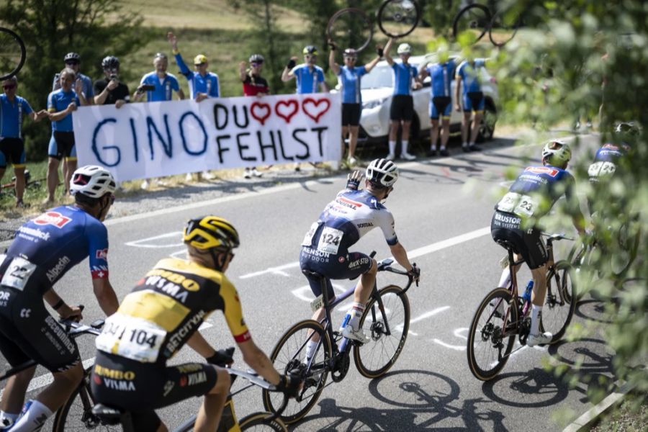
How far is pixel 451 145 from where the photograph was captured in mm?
17172

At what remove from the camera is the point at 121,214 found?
10938mm

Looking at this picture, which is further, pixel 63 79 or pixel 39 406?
pixel 63 79

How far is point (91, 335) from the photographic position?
6754 mm

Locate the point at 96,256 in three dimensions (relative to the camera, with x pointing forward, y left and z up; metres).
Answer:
(4.54, 1.50, -0.27)

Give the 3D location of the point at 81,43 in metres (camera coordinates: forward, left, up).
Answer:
(22.89, 8.06, 5.73)

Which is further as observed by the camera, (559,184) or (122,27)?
(122,27)

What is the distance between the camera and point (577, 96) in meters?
2.40

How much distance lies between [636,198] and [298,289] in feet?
19.7

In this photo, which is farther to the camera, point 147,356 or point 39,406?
point 39,406

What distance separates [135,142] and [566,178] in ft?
34.4

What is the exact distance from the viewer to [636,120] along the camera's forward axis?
8.47ft

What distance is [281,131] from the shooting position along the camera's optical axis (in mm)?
13688

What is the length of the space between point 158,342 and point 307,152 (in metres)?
10.6

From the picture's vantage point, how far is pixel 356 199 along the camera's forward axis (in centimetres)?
585

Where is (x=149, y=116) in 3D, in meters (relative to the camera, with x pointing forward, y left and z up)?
(12.33, 3.13, 1.79)

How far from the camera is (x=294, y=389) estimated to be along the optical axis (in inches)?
158

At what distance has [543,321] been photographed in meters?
7.17

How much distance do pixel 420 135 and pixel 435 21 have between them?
11.5 m

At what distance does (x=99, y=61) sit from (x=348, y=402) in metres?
20.2

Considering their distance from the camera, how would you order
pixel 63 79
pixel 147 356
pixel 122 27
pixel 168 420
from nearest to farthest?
1. pixel 147 356
2. pixel 168 420
3. pixel 63 79
4. pixel 122 27

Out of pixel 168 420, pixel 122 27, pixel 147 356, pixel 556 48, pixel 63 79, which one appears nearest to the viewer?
pixel 556 48

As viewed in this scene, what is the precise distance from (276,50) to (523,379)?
25231mm
